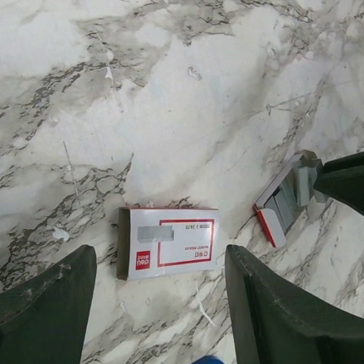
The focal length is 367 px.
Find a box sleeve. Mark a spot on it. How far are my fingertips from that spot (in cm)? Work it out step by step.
Where the fingertips would meet: pixel (161, 253), depth ≈ 14.9 cm
Box sleeve: pixel (170, 242), depth ≈ 21.1 cm
Forward = object depth - fingertip depth = 21.1 - 14.9 = 6.2 cm
Right of the fingertips ≈ 0.2 cm
Down from the fingertips ≈ 0.2 cm
Straight-line distance = sqrt(forward^2 + right^2 + down^2) = sqrt(6.2^2 + 0.2^2 + 0.2^2) = 6.2 cm
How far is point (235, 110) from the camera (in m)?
0.26
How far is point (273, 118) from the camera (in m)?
0.28
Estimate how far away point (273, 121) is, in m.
0.29
